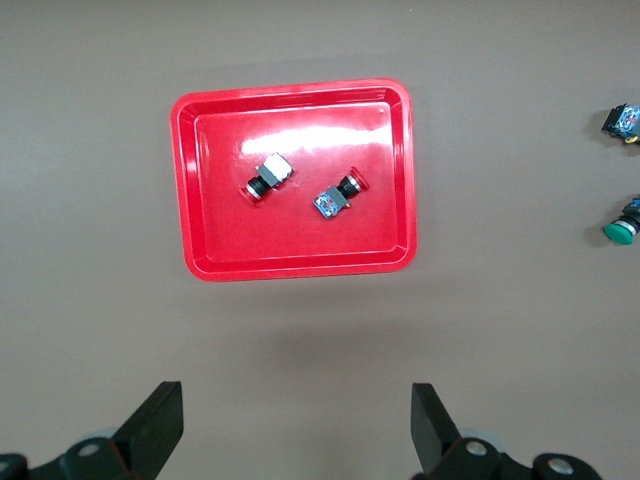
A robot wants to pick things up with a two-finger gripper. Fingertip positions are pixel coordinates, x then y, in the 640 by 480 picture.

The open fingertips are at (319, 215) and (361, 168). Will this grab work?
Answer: Yes

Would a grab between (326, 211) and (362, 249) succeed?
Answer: No

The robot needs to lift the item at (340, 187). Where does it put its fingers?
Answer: [[329, 179], [355, 210]]

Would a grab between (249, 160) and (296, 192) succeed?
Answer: Yes

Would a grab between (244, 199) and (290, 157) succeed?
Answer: Yes

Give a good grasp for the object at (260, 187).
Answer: [[254, 166], [281, 194]]

